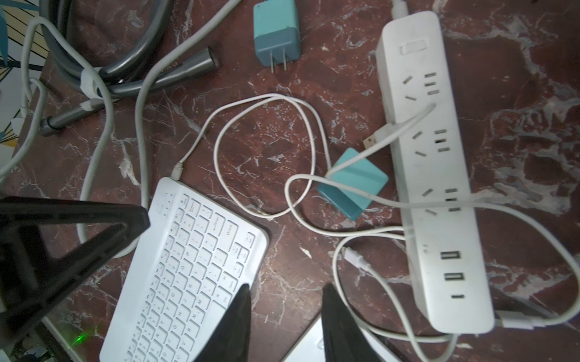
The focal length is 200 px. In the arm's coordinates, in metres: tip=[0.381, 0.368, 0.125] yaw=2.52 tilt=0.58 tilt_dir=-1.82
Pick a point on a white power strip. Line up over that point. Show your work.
White power strip: pixel (430, 188)
Where the gripper would land: (311, 242)
Offset right in the picture ≈ 0.092 m
Offset up in the picture ≈ 0.049 m
Picture right, in the arm's axes = (cos(yaw), sin(yaw)) = (cos(2.52), sin(2.52)) = (-0.813, 0.582)
Picture up, in the arm's axes = (-sin(yaw), cos(yaw)) = (-0.582, -0.813)
Move = offset right × picture right + offset up × picture up = 0.092 × (-0.813, 0.582) + 0.049 × (-0.582, -0.813) = (-0.103, 0.014) m
Goal = tip + move = (0.381, 0.368) + (-0.103, 0.014) = (0.278, 0.382) m
Length of the move = √((-0.103)² + 0.014²) = 0.104 m
Lined up to begin with (within 0.02 m)? 0.104 ≥ 0.02, so no
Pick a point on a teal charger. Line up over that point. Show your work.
Teal charger: pixel (364, 174)
Where the gripper would land: (311, 242)
Offset right in the picture ≈ 0.046 m
Offset up in the picture ≈ 0.059 m
Picture right, in the arm's axes = (cos(yaw), sin(yaw)) = (cos(2.52), sin(2.52)) = (-0.813, 0.582)
Picture up, in the arm's axes = (-sin(yaw), cos(yaw)) = (-0.582, -0.813)
Move = offset right × picture right + offset up × picture up = 0.046 × (-0.813, 0.582) + 0.059 × (-0.582, -0.813) = (-0.072, -0.021) m
Goal = tip + move = (0.381, 0.368) + (-0.072, -0.021) = (0.309, 0.347) m
Length of the move = √((-0.072)² + (-0.021)²) = 0.075 m
Lined up to begin with (within 0.02 m)? 0.075 ≥ 0.02, so no
